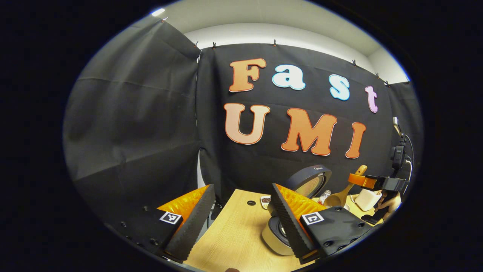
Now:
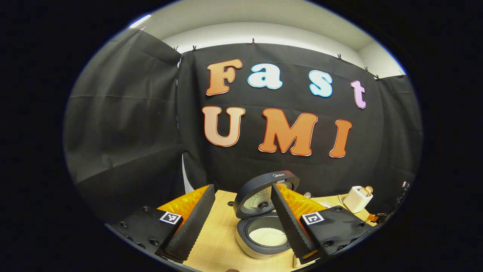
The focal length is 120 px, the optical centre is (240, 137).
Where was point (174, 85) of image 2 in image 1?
[194, 80]
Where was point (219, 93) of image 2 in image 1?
[243, 90]
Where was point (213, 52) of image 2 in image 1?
[235, 50]
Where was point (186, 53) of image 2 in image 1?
[206, 49]
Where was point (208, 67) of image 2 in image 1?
[231, 64]
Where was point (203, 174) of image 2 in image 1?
[218, 173]
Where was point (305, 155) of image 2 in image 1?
[324, 155]
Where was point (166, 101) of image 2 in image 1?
[186, 96]
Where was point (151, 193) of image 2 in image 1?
[165, 192]
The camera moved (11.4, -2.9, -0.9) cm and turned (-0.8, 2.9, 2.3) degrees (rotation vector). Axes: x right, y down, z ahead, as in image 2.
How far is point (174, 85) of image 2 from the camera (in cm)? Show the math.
In image 1: (194, 80)
Lens distortion: too large to triangulate
Depth: about 80.1 cm
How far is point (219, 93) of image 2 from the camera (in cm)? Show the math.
In image 1: (243, 90)
Lens distortion: too large to triangulate
Depth: about 79.4 cm
